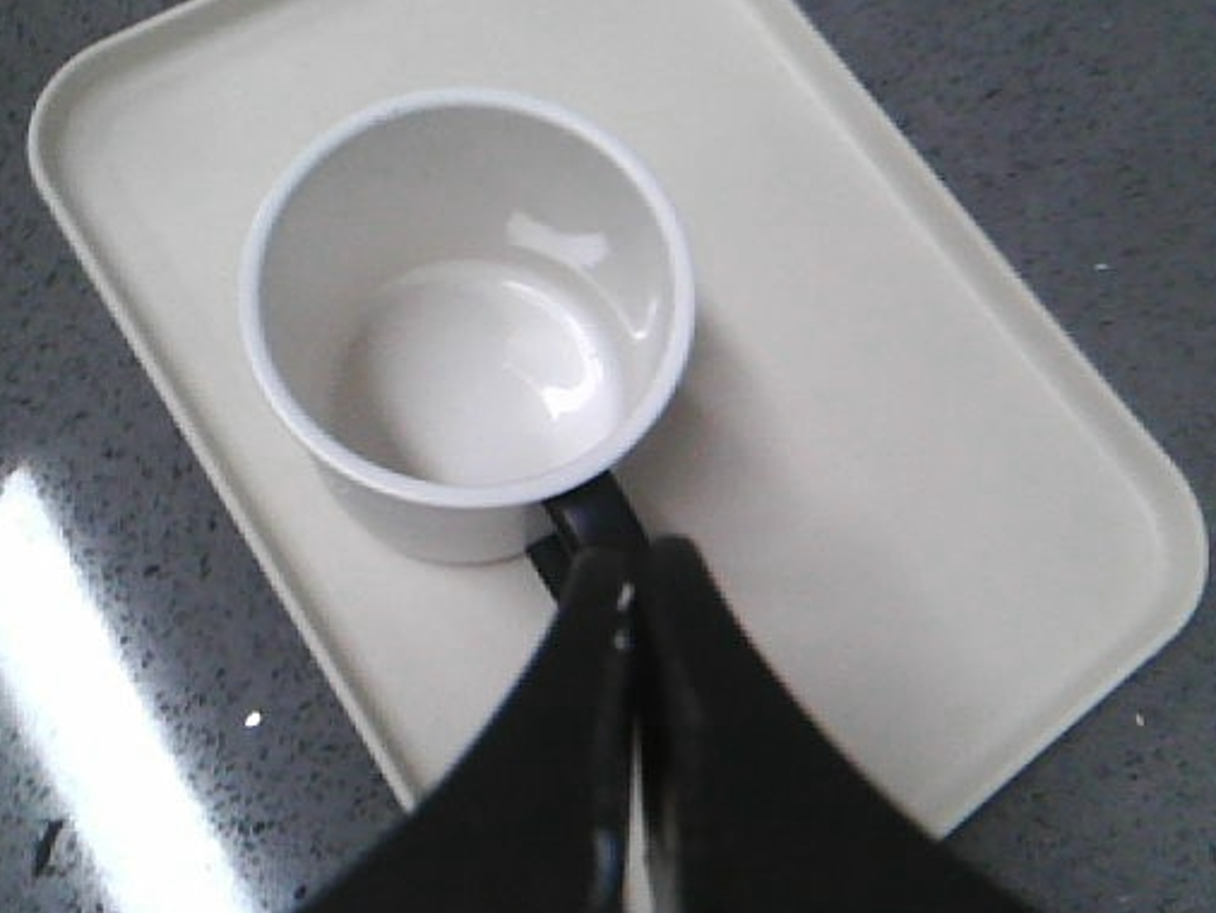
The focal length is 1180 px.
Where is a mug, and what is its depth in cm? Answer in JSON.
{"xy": [469, 282], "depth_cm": 33.5}
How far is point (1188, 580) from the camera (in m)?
0.32
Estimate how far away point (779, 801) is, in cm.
7.1
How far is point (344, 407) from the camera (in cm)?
31.7
